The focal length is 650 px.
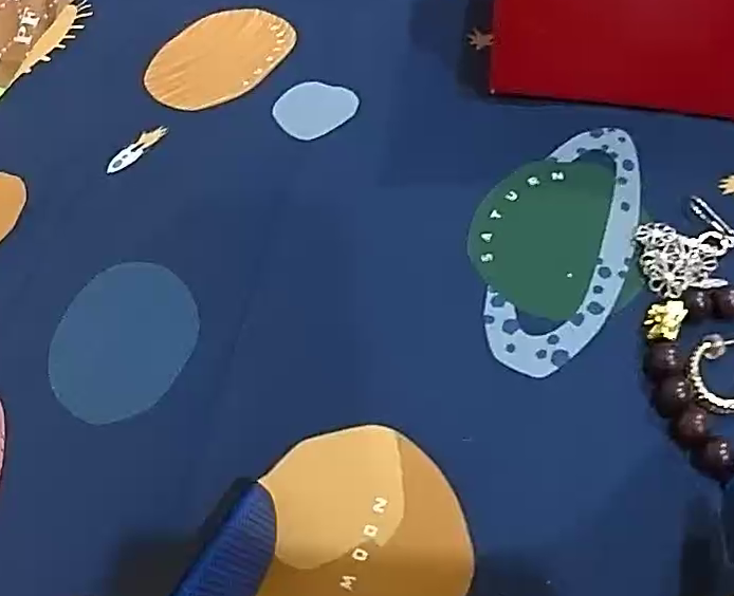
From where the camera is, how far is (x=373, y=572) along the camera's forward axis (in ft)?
0.38

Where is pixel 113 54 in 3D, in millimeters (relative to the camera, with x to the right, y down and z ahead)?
(-96, -87, 215)

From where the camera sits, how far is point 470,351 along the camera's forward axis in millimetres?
138

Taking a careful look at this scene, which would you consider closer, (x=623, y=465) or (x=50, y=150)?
(x=623, y=465)

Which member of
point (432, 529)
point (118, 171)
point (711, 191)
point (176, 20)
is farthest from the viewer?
point (176, 20)

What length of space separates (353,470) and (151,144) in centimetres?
11.6

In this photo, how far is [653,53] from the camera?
0.495 ft

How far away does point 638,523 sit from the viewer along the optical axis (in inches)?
4.49

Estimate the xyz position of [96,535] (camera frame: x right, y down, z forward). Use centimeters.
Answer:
(-5.9, 4.9, 12.4)

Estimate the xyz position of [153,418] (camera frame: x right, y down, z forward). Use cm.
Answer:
(-4.8, 2.6, 13.7)

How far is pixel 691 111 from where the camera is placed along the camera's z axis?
0.16 metres

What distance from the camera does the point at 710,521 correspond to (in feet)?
0.37

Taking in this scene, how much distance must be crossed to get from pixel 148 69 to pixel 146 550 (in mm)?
156

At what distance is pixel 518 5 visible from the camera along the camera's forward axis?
14.7cm

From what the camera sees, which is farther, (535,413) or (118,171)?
(118,171)

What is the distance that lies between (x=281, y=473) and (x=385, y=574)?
0.03 m

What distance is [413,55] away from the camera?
193 millimetres

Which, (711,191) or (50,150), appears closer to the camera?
(711,191)

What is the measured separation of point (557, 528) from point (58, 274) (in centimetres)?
13.7

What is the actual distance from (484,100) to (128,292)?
11.0 centimetres

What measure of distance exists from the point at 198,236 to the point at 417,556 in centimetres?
9.5

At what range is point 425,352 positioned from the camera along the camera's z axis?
0.14 meters

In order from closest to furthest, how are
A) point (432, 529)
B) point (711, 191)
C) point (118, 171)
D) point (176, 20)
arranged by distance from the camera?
1. point (432, 529)
2. point (711, 191)
3. point (118, 171)
4. point (176, 20)
